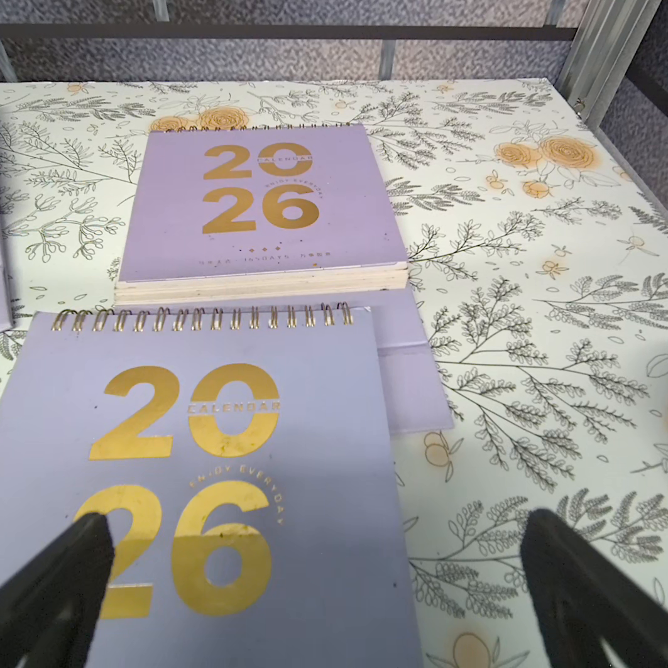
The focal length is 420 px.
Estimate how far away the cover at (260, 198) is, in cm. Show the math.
Physical span ≈ 14.9 cm
Edge pixels: (133, 208), (385, 190)
Apparent span = √((385 − 133)² + (208 − 190)²) = 253 px
Depth = focal length × physical span ÷ apparent span = 420 × 14.9 ÷ 253 = 24.7 cm
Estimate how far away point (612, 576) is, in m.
0.072
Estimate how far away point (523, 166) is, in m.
0.302
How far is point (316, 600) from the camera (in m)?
0.127
